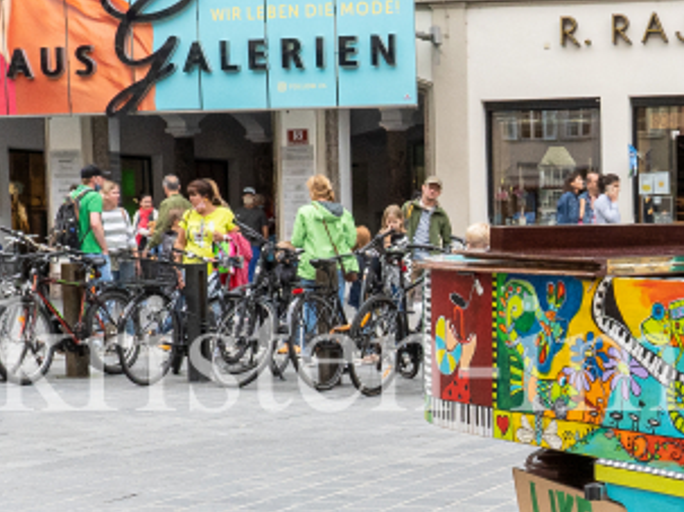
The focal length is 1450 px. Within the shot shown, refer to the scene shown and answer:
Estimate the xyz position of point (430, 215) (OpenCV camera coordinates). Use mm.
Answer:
(906, -418, 15088)

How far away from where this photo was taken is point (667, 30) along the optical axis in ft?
63.5

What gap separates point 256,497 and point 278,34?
539 inches

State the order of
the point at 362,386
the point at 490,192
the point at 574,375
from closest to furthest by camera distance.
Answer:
the point at 574,375 → the point at 362,386 → the point at 490,192

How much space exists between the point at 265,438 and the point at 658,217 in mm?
10983

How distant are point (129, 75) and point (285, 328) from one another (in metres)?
9.73

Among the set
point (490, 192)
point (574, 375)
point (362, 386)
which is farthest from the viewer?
point (490, 192)

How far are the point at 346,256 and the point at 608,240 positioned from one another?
8.50 metres

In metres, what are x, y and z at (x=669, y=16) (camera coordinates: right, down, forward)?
(4.35, -3.23, 19.36)

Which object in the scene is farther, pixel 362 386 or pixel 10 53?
pixel 10 53

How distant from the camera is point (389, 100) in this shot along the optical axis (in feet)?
64.6

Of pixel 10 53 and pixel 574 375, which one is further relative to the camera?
pixel 10 53

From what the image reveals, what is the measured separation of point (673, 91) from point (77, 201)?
26.3 ft

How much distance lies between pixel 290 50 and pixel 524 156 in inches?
135

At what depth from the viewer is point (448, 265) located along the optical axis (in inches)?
147

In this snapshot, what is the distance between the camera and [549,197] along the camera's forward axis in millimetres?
20358

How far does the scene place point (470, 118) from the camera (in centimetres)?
2054

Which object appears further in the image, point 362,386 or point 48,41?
point 48,41

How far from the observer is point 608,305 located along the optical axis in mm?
3158

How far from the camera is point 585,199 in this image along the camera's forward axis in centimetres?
1745

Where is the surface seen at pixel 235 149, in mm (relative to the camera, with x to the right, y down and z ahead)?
(-1666, -1729, 25194)

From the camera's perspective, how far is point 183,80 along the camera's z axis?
68.1ft

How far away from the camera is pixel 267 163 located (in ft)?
82.6
